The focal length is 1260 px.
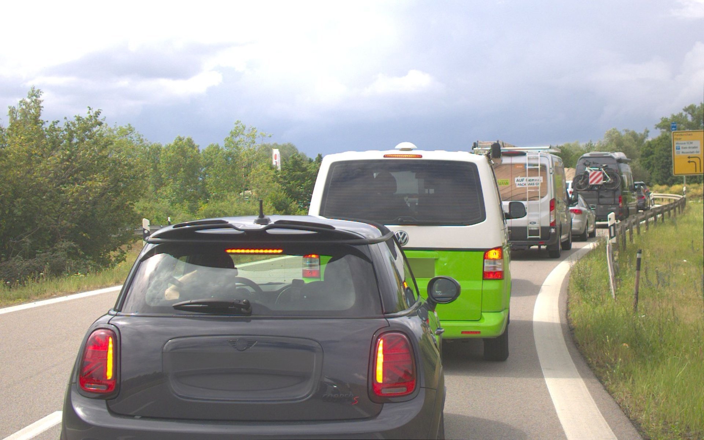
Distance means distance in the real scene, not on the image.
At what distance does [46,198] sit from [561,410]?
22308 mm

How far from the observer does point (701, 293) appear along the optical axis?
19.1 m

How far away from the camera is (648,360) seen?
11.7m

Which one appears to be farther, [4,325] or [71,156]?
[71,156]

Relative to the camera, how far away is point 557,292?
1960cm

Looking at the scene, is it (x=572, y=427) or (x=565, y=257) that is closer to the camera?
(x=572, y=427)

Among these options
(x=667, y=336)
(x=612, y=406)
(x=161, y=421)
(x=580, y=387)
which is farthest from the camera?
(x=667, y=336)

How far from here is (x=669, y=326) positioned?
13.2 meters

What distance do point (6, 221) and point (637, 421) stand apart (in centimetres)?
2426

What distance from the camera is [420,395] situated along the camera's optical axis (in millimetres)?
5309

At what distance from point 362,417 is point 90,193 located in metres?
26.0

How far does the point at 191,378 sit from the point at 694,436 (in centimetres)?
409

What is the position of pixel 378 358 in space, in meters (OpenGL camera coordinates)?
(0.12, -0.59, -5.25)

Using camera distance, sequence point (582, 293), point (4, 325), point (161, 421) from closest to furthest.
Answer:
point (161, 421)
point (4, 325)
point (582, 293)

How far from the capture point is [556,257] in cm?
2898

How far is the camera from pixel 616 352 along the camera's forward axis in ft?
38.9

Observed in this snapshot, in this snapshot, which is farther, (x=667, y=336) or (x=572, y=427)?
(x=667, y=336)

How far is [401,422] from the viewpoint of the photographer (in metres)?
5.22

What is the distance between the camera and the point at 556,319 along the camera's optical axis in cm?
1546

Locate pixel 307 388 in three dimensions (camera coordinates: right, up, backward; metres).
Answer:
(-0.18, -0.73, -5.32)

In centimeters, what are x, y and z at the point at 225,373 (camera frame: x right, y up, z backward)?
(-53, -67, -535)

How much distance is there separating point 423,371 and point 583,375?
229 inches

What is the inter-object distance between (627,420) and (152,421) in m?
4.47
